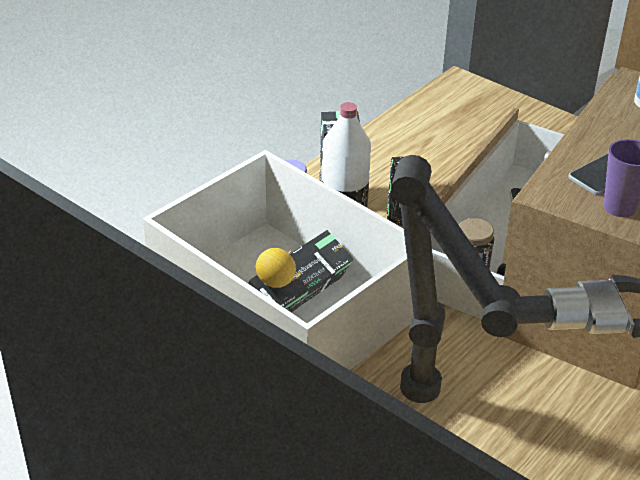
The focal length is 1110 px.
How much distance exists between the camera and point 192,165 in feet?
11.461

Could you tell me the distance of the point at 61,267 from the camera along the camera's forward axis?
1585 mm

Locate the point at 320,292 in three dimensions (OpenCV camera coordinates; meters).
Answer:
(0.001, 0.097, 2.048)

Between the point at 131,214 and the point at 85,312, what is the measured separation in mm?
1711

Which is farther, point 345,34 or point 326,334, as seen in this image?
point 345,34

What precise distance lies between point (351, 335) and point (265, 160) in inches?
17.23

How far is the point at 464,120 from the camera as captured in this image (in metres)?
2.518

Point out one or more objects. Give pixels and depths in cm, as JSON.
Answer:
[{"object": "box", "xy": [310, 272], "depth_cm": 197.9}]

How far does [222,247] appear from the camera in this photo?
2.135 m

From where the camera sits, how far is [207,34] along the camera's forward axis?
415.6cm

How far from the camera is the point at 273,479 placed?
147.6 cm

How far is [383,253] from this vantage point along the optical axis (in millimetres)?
1986

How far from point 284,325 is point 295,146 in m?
1.868

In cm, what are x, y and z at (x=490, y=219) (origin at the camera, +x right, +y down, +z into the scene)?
(34.1, -4.1, 221.6)

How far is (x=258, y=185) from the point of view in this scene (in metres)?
2.130

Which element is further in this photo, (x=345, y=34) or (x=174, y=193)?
(x=345, y=34)

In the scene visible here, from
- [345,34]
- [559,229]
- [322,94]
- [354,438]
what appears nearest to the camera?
[354,438]

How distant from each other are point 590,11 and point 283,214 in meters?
1.778
